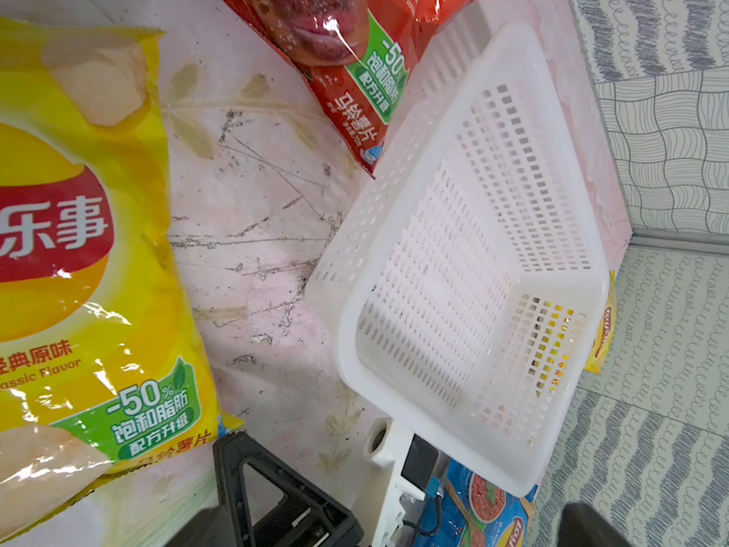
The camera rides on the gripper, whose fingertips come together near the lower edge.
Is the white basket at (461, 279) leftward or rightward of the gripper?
right
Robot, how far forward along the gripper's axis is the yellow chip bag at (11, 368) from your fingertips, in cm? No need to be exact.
7 cm
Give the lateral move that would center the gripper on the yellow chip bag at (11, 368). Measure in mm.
148 mm to the left
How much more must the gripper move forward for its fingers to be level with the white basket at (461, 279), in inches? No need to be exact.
14 in
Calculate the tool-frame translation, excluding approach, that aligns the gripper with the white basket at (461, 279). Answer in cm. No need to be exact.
7 cm to the right / 10 cm down
